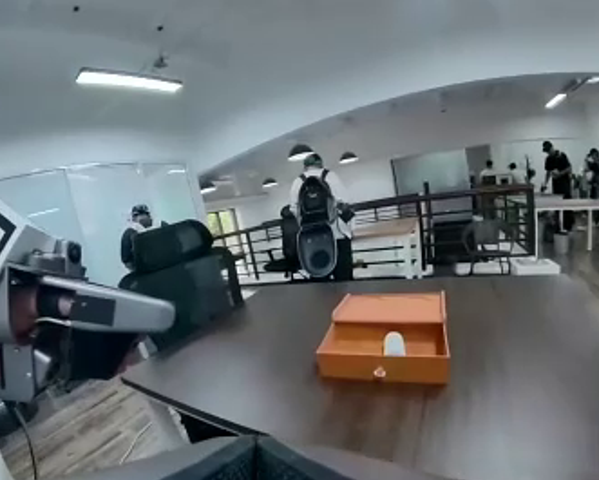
Is the point at (x=176, y=267) or is the box @ (x=379, y=368) the farther one from the camera? -> The point at (x=176, y=267)
Seen from the camera, which is farther off, the point at (x=9, y=249) or the point at (x=418, y=261)? -> The point at (x=418, y=261)
Tell me how far into the scene the point at (x=152, y=78) sits, measured from the camera. -> 8.6 ft
depth of the point at (x=261, y=272) -> 14.0 ft
How far into the scene is the point at (x=393, y=95), counting from the camera? -> 10.7 ft
I need to know if the point at (x=346, y=109) is closer than 16 ft to the camera. True or false? -> True
Measure the straight-line distance from the box @ (x=379, y=368) to the point at (x=393, y=95). -> 11.7 ft
